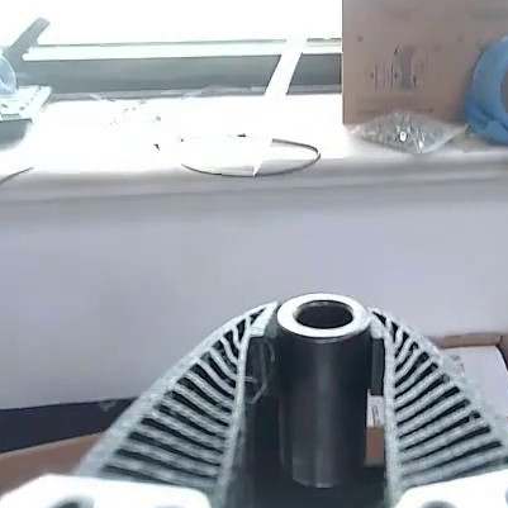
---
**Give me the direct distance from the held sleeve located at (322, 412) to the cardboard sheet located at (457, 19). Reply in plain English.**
roughly 40.8 cm

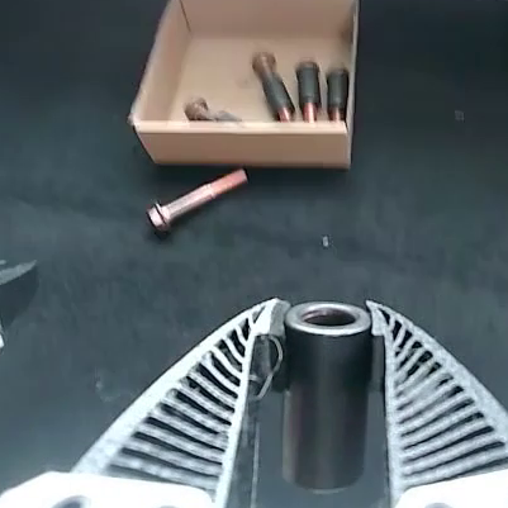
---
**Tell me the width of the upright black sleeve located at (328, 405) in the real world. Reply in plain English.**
Looks like 1.8 cm.

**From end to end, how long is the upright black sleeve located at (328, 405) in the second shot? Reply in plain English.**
My estimate is 4.1 cm.

